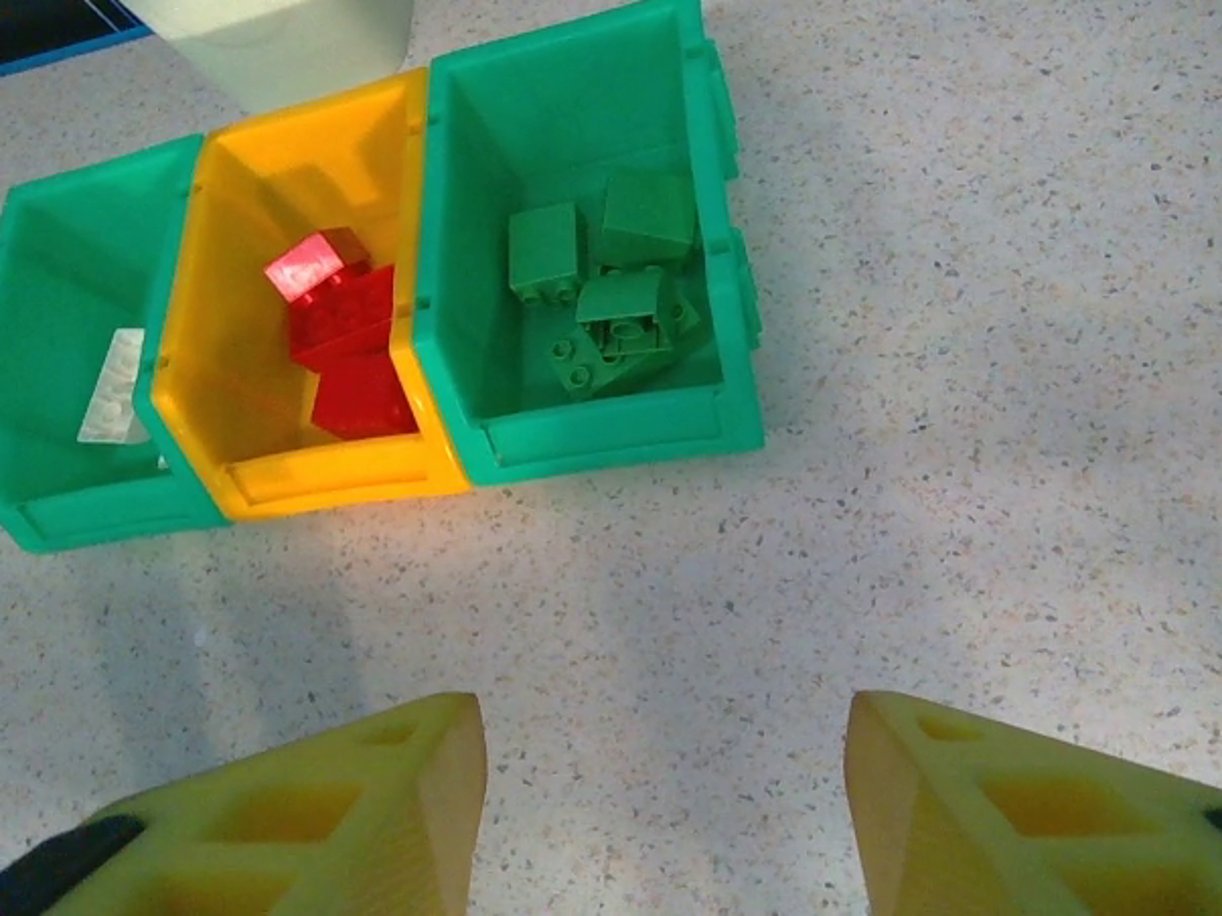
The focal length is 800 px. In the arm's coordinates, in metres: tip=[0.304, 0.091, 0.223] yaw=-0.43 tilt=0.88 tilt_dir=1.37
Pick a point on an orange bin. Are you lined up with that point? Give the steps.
Orange bin: at (325, 475)
Where the gripper would land if it went straight down: (823, 753)
Offset right in the image ≈ -0.191 m
Offset up in the image ≈ 0.110 m
Image right, in the arm's axes = (cos(yaw), sin(yaw)) = (cos(-0.43), sin(-0.43)) = (0.909, -0.417)
Image up, in the arm's axes = (-sin(yaw), cos(yaw)) = (0.417, 0.909)
Move = offset right · image right + offset up · image up = -0.191 · (0.909, -0.417) + 0.110 · (0.417, 0.909) = (-0.128, 0.180) m
Target = tip + move = (0.304, 0.091) + (-0.128, 0.180) = (0.176, 0.271) m
Distance to move = √((-0.128)² + 0.180²) = 0.221 m
Lined up (within 0.02 m)? 0.221 ≥ 0.02, so no
